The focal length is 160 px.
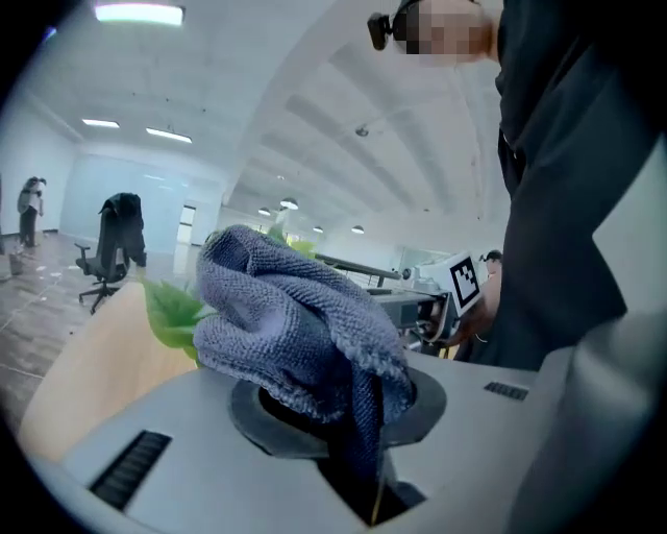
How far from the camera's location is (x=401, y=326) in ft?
0.464

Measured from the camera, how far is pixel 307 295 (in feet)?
0.217

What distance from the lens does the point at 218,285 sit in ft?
0.201

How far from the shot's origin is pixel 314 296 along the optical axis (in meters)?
0.066

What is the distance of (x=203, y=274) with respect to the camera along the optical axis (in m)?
0.062

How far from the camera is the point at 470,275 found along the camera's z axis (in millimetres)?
166

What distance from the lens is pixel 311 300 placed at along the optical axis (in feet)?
0.217
